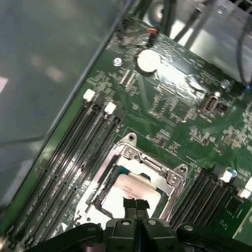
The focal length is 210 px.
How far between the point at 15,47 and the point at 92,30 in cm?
7.7

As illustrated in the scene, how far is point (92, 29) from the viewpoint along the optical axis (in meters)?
0.14

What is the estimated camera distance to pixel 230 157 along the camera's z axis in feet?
0.64

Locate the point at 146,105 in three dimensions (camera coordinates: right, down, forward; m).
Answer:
(0.019, -0.019, 0.192)

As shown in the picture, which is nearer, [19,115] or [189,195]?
[19,115]

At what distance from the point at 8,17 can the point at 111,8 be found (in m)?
0.10

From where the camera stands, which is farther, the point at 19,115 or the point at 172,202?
the point at 172,202

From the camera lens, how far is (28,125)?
135 mm

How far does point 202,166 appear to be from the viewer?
0.20m

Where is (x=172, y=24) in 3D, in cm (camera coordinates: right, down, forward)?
(4.5, -9.9, 20.3)

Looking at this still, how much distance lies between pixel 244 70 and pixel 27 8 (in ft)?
0.67

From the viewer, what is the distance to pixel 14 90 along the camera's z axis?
3.82 inches

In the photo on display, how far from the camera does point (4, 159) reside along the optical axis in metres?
0.13

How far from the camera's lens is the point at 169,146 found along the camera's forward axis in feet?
0.64

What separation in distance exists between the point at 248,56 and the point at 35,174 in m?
0.24

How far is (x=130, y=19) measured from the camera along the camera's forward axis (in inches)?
7.44
